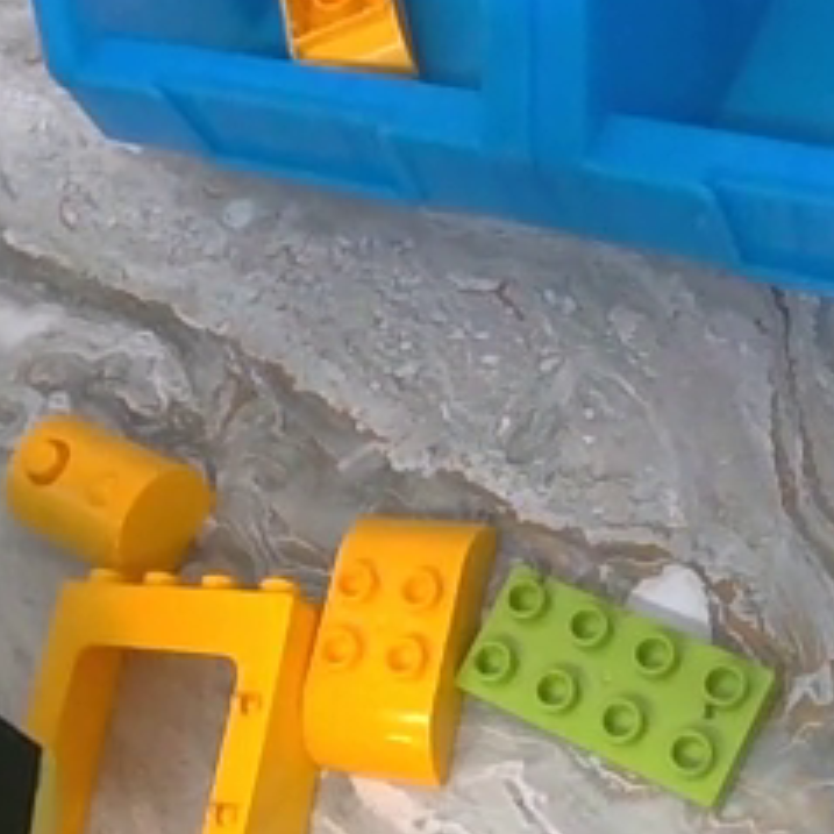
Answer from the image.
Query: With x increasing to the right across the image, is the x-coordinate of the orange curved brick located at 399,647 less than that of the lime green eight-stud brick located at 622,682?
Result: yes
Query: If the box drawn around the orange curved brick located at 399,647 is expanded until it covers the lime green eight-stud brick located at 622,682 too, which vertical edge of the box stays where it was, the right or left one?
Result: left
